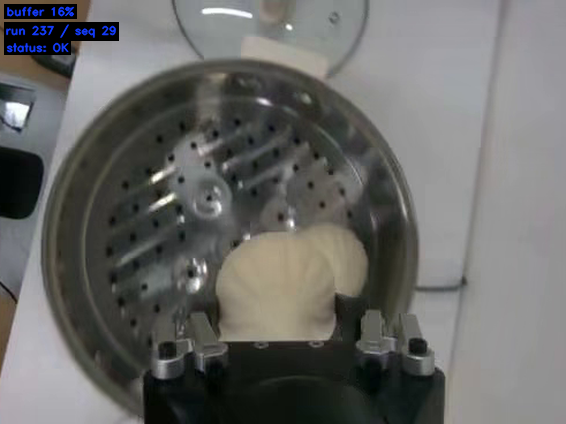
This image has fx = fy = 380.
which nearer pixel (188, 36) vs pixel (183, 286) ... pixel (183, 286)
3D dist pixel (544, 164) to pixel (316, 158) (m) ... 0.277
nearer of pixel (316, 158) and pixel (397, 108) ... pixel (316, 158)
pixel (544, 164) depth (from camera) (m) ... 0.455
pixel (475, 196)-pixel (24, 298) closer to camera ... pixel (24, 298)
